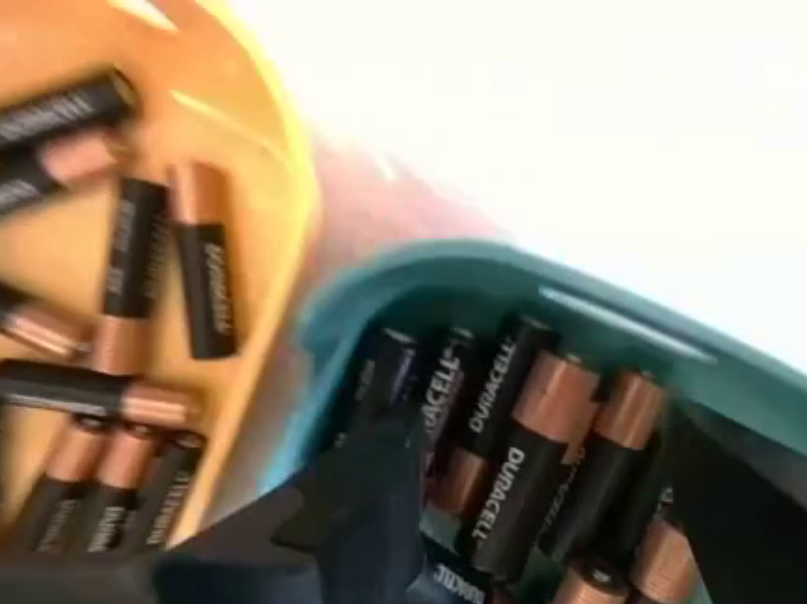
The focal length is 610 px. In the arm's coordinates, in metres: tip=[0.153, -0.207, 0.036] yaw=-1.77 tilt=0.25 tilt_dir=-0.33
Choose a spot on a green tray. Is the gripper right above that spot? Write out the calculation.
Green tray: at (532, 448)
Where the gripper would land: (538, 414)
Gap right in the picture ≈ -0.002 m
Gap up in the picture ≈ -0.007 m
Picture right, in the arm's axes = (cos(yaw), sin(yaw)) = (cos(-1.77), sin(-1.77)) = (-0.198, -0.980)
Picture up, in the arm's axes = (-sin(yaw), cos(yaw)) = (0.980, -0.198)
Move = gap right × picture right + gap up × picture up = -0.002 × (-0.198, -0.980) + (-0.007) × (0.980, -0.198) = (-0.006, 0.003) m
Goal = tip + move = (0.153, -0.207) + (-0.006, 0.003) = (0.147, -0.204) m
Length of the move = √((-0.006)² + 0.003²) = 0.007 m
Lined up (within 0.02 m)? 0.007 < 0.02, so yes
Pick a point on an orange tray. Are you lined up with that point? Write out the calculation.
Orange tray: at (62, 260)
Where the gripper would land: (538, 414)
Gap right in the picture ≈ -0.105 m
Gap up in the picture ≈ 0.032 m
Picture right, in the arm's axes = (cos(yaw), sin(yaw)) = (cos(-1.77), sin(-1.77)) = (-0.198, -0.980)
Picture up, in the arm's axes = (-sin(yaw), cos(yaw)) = (0.980, -0.198)
Move = gap right × picture right + gap up × picture up = -0.105 × (-0.198, -0.980) + 0.032 × (0.980, -0.198) = (0.052, 0.097) m
Goal = tip + move = (0.153, -0.207) + (0.052, 0.097) = (0.205, -0.110) m
Length of the move = √(0.052² + 0.097²) = 0.110 m
Lined up (within 0.02 m)? 0.110 ≥ 0.02, so no
